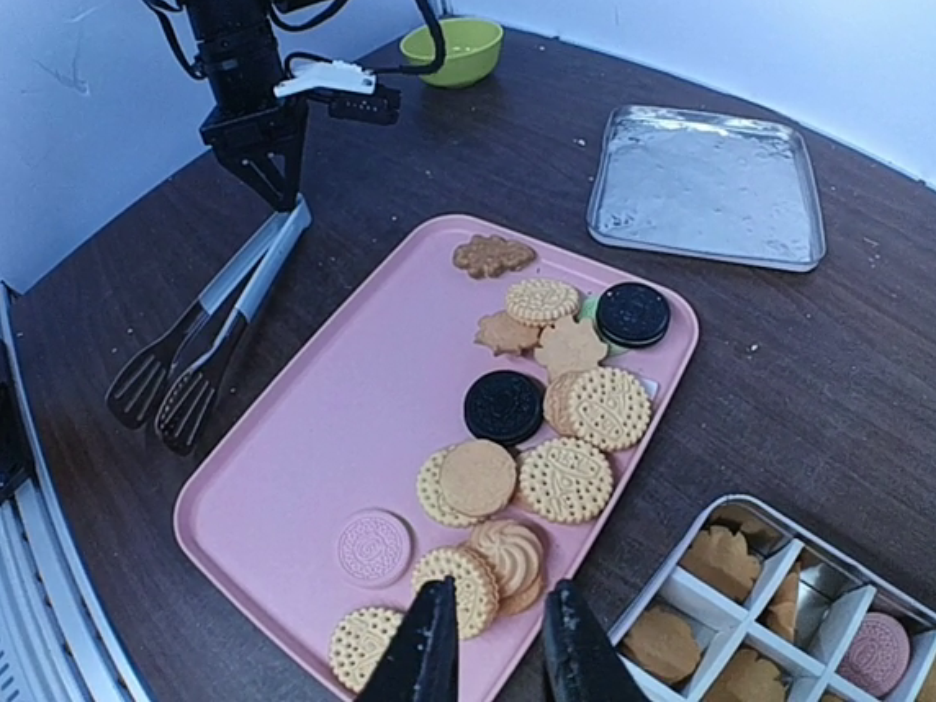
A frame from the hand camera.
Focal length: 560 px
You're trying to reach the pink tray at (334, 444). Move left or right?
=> left
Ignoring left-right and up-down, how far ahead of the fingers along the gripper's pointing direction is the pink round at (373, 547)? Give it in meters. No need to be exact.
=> approx. 0.14 meters
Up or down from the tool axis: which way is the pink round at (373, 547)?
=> down
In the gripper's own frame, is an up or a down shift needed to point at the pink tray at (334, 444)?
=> down
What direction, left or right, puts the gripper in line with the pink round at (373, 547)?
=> left
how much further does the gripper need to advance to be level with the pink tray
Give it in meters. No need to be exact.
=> approx. 0.20 meters
